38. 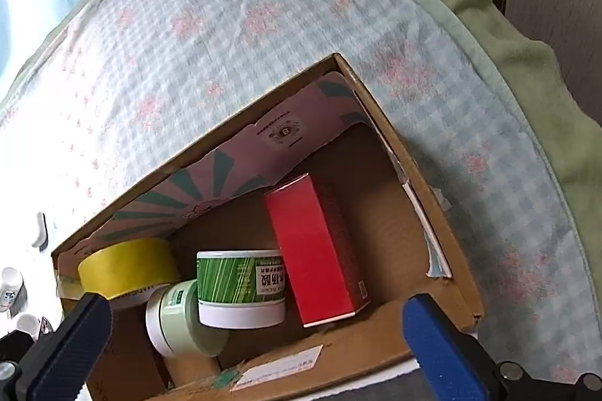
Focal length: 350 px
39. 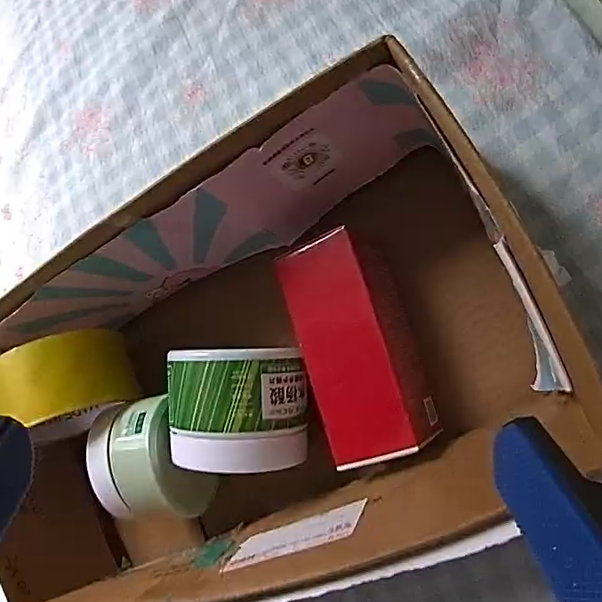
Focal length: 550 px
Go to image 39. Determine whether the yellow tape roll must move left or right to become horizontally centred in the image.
Right.
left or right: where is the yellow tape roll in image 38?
Left.
